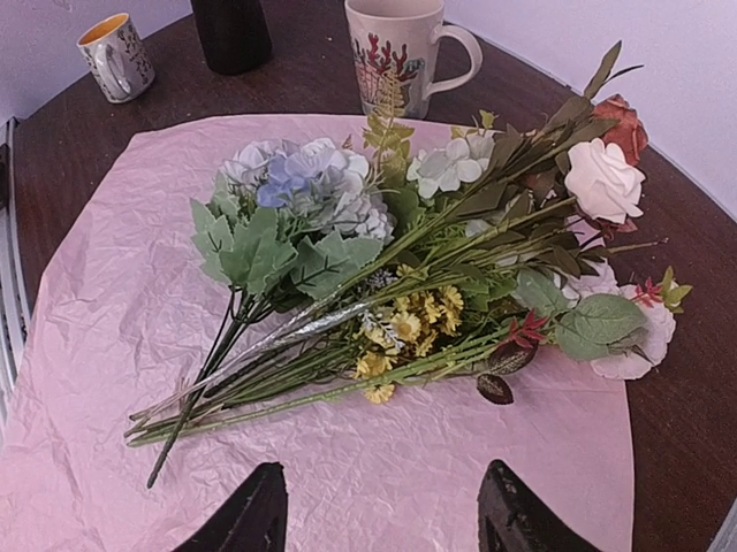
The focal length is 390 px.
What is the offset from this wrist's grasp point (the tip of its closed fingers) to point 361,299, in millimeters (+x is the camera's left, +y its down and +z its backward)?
(10, -38, -159)

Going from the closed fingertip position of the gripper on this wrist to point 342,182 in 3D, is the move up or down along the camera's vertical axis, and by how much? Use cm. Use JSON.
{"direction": "up", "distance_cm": 10.9}

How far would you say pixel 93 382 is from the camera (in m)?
0.273

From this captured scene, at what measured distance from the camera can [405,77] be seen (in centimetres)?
34.1

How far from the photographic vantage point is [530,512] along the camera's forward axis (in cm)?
6.3

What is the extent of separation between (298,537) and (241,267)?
0.616 feet

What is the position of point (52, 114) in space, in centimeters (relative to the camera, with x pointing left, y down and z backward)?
(57.3, -28.4, -49.1)

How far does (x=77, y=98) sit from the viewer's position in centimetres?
50.4

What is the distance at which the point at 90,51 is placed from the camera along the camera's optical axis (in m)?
0.374

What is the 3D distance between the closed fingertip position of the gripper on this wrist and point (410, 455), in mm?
176

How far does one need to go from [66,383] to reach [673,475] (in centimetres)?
53.2

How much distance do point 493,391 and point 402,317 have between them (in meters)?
0.079

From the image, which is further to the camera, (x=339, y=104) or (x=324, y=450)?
(x=339, y=104)

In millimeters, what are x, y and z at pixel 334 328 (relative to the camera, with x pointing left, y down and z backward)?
(27, 38, -265)

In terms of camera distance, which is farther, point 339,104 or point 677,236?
point 339,104

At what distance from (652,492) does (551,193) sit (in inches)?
9.87

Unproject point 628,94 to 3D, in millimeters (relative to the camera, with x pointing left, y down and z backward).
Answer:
(-335, -235, -402)

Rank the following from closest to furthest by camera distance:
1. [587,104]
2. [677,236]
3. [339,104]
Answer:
[587,104], [677,236], [339,104]

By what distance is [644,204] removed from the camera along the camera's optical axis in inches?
13.86

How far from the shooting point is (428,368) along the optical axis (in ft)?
0.835

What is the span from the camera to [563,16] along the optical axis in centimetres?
40.1

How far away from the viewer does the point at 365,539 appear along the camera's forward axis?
0.217 meters

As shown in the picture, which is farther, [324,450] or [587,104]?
[324,450]

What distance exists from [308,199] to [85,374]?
261 millimetres

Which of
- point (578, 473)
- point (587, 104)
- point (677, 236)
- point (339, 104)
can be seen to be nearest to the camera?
point (587, 104)

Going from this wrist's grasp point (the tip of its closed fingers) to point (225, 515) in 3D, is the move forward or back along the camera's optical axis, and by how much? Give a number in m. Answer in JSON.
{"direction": "back", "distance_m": 0.027}

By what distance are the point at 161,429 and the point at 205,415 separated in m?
0.042
